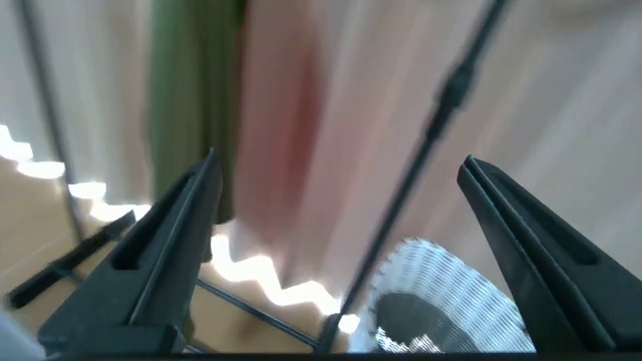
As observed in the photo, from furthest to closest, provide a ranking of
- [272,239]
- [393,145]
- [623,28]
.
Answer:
[272,239] > [393,145] > [623,28]

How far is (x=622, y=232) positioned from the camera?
0.653m

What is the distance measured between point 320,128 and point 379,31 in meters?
0.220

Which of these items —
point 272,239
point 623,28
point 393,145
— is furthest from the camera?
point 272,239

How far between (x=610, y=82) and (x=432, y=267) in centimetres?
45.0

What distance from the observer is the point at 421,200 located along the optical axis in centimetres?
72.0

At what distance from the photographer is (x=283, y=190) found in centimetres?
80.0

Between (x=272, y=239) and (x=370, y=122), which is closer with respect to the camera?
(x=370, y=122)

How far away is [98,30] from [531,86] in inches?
32.81

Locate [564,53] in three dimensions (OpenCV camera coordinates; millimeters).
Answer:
(383, -205, 502)

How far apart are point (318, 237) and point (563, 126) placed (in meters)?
0.586

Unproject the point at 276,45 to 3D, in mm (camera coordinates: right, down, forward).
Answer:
(-82, -256, 598)

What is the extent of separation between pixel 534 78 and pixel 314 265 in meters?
0.696

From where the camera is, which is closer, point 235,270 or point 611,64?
point 611,64

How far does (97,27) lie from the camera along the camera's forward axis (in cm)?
65.3

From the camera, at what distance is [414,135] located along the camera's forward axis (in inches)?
25.32

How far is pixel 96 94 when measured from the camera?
819 mm

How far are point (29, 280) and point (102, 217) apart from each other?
0.799 feet

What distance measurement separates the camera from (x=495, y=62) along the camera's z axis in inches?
20.85

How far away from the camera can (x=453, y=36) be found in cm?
52.3

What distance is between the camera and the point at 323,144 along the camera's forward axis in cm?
70.0

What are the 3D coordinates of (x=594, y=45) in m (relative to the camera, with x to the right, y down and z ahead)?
(0.419, -0.212, 0.488)

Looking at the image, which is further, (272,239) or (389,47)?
(272,239)
